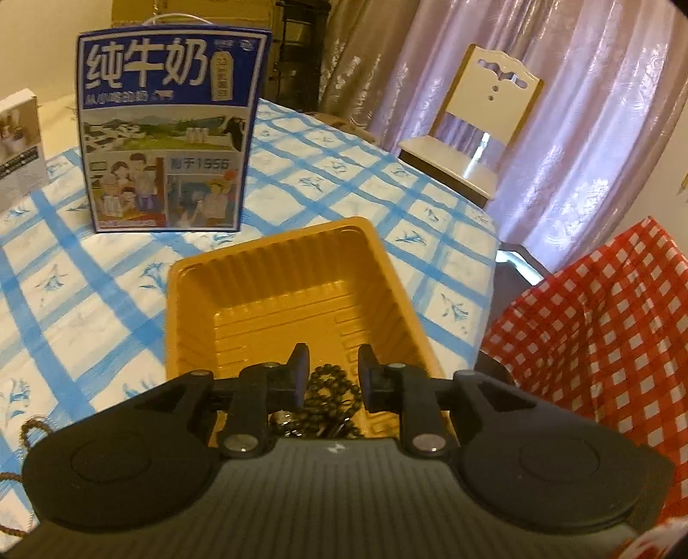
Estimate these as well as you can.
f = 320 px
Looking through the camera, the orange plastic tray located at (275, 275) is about 33.3 centimetres away.
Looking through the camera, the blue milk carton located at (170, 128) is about 30.7 centimetres away.
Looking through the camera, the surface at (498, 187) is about 141.6 centimetres away.
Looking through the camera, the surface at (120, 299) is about 30.8 centimetres away.
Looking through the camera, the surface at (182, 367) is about 23.6 centimetres away.
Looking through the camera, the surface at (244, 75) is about 29.1 centimetres away.
